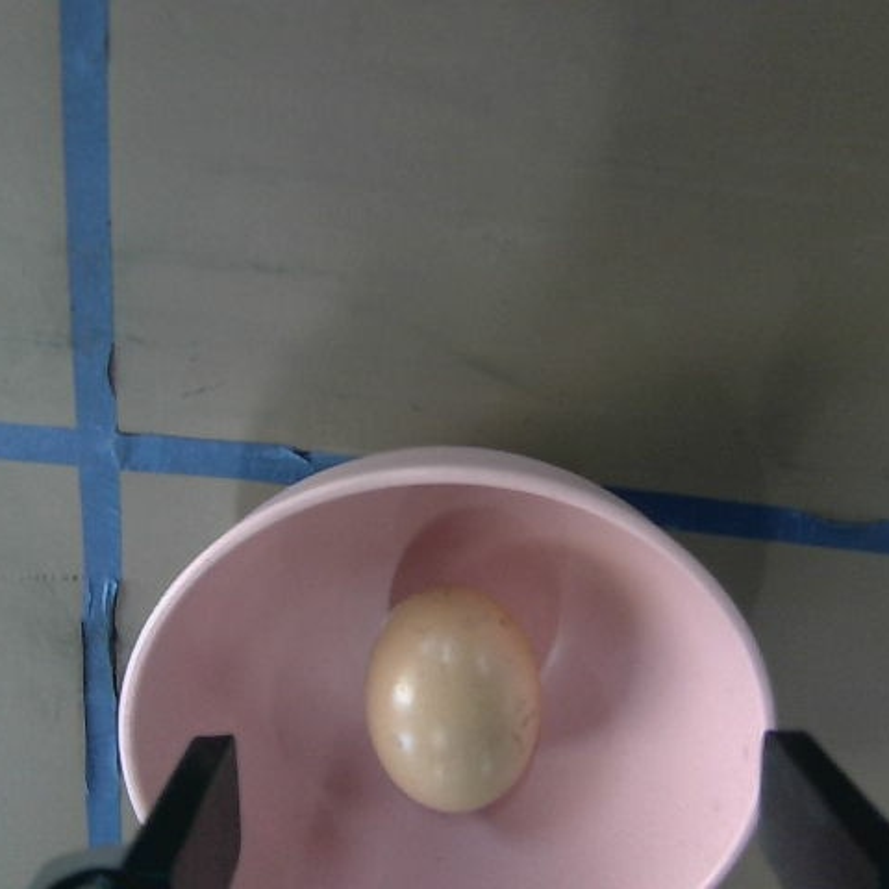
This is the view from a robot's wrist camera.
From this vantage point, how far off is the egg? Answer: 7.6 in.
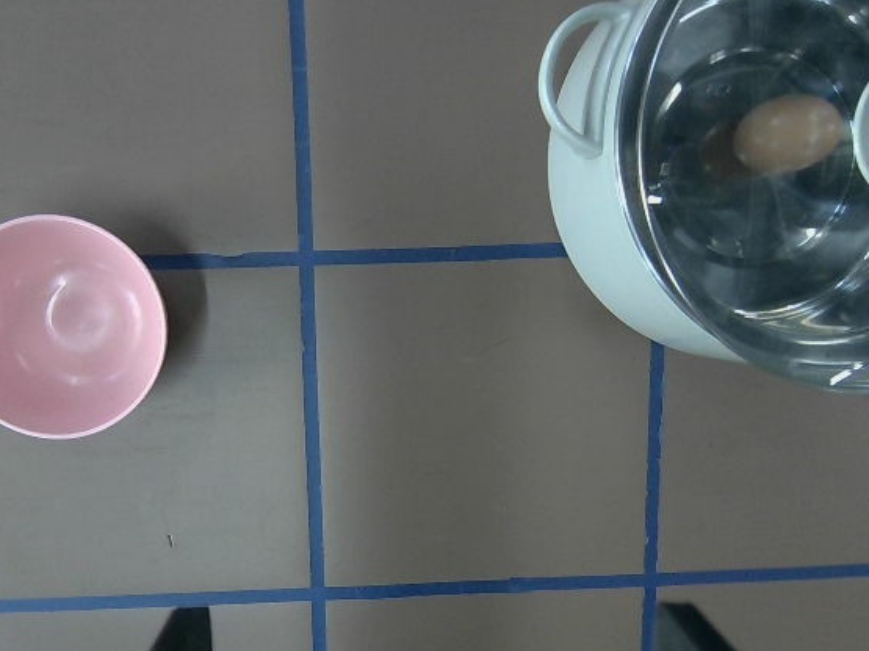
From this vantage point, how far off is the egg? Answer: 16.1 in.
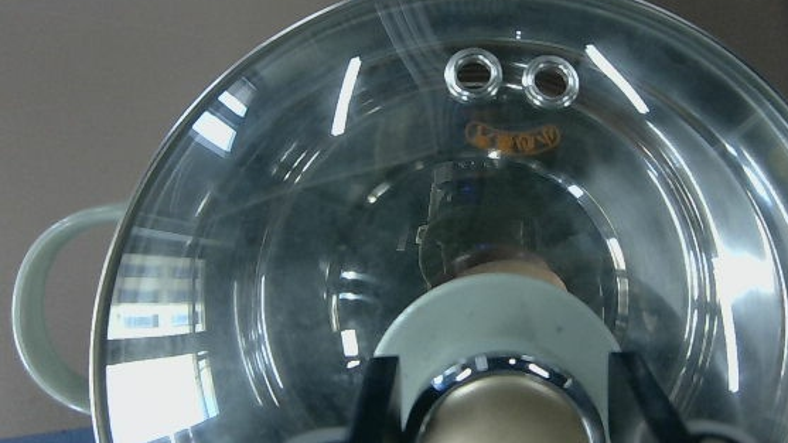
From this vantage point, how far off is the lid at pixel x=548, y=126? Answer: 10.6 in.
